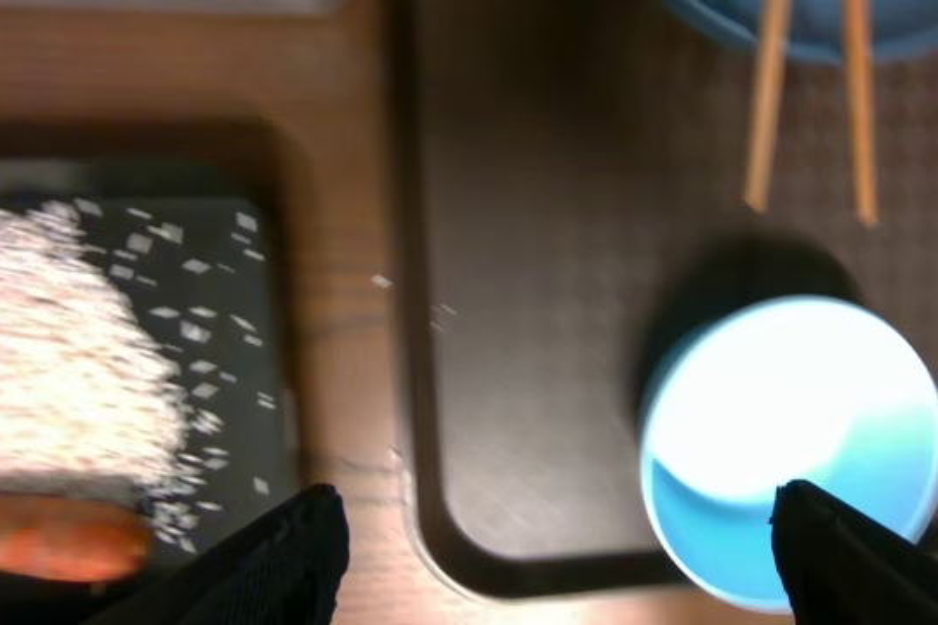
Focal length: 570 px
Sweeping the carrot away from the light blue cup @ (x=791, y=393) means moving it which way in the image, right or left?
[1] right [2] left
2
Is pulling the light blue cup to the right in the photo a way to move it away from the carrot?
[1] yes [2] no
1
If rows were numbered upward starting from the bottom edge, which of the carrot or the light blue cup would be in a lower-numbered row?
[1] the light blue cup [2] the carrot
2
